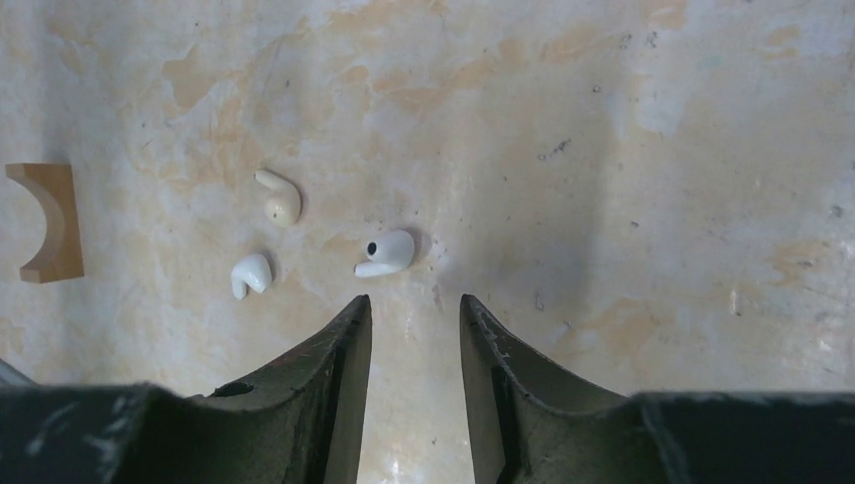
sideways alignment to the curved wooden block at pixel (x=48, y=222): left by 25.1 centimetres
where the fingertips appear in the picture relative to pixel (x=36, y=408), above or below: above
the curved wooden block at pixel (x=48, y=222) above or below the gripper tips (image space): above
